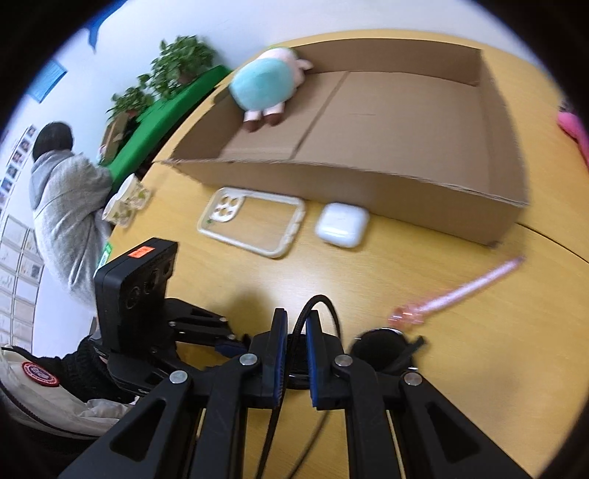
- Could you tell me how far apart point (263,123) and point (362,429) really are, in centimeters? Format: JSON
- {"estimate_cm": 41.5}
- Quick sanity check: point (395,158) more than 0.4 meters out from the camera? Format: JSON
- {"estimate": false}
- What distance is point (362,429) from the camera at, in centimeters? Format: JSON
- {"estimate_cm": 4.4}
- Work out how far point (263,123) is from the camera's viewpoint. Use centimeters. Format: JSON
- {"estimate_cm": 34.6}
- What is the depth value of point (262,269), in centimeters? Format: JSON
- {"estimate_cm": 24.3}
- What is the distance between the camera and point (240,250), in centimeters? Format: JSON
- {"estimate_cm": 26.4}
